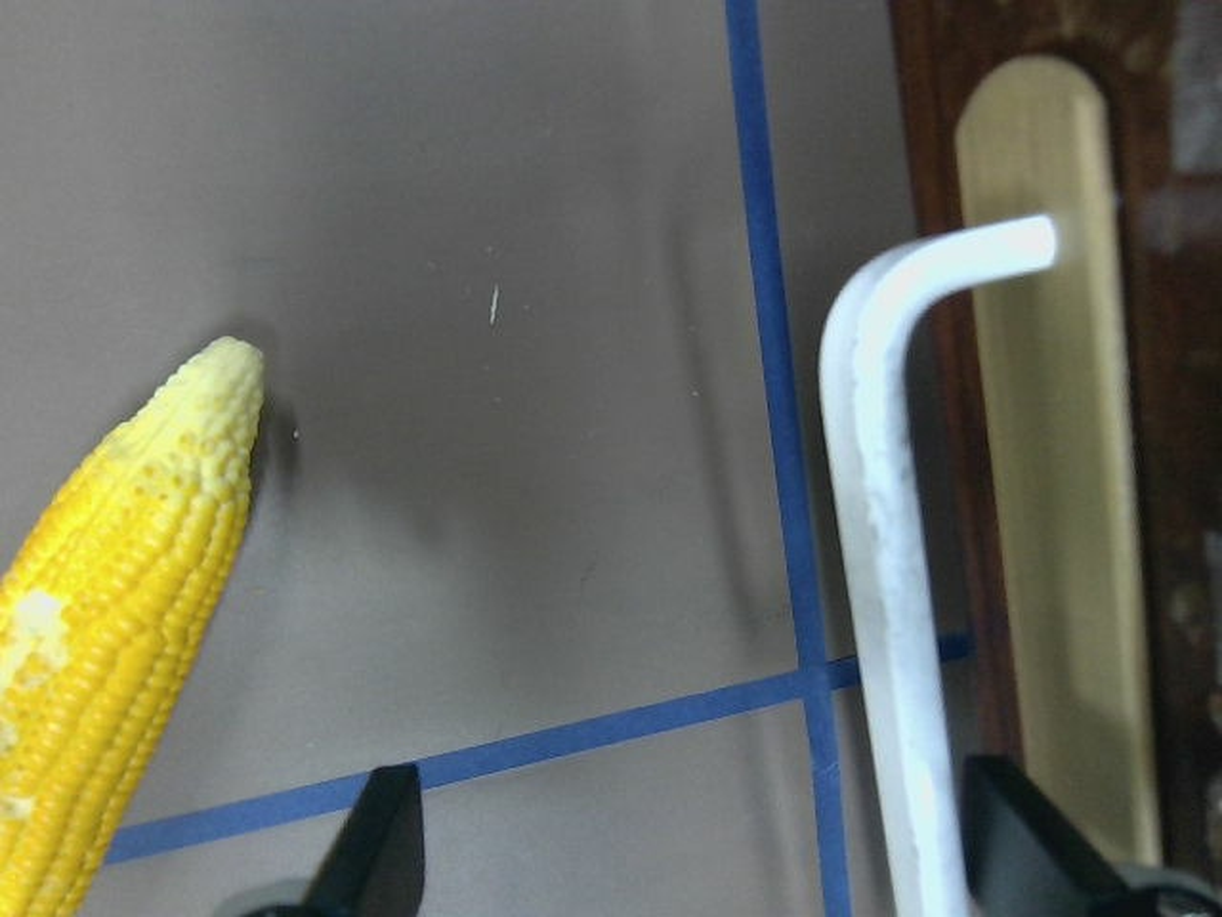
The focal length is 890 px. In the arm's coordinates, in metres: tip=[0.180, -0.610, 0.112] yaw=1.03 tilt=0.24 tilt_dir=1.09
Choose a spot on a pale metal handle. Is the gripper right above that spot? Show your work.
Pale metal handle: pixel (888, 574)
Going straight down, the gripper lands at: (572, 617)
Gap right in the picture ≈ 0.019 m
Gap up in the picture ≈ 0.045 m
Picture right, in the arm's axes = (cos(yaw), sin(yaw)) = (cos(1.03), sin(1.03)) = (0.515, 0.857)
Picture up, in the arm's axes = (-sin(yaw), cos(yaw)) = (-0.857, 0.515)
Move = gap right · picture right + gap up · picture up = 0.019 · (0.515, 0.857) + 0.045 · (-0.857, 0.515) = (-0.029, 0.039) m
New position = tip + move = (0.180, -0.610) + (-0.029, 0.039) = (0.151, -0.571) m
Length of the move = √((-0.029)² + 0.039²) = 0.049 m
Lined up (within 0.02 m)? 0.049 ≥ 0.02, so no
